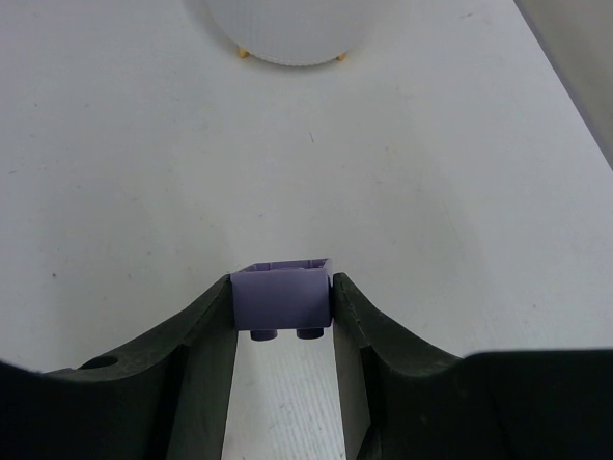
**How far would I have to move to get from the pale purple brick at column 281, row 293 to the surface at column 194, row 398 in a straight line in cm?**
5.2 cm

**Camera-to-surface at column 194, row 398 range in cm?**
8.2 cm

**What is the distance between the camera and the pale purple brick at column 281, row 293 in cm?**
13.0 cm

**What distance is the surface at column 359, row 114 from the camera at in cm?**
35.6 cm

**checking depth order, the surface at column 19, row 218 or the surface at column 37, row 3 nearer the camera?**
the surface at column 19, row 218

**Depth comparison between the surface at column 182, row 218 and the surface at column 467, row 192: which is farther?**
the surface at column 467, row 192

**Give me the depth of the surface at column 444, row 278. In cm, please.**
32.0 cm

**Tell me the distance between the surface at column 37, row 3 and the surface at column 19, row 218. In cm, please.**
19.4 cm

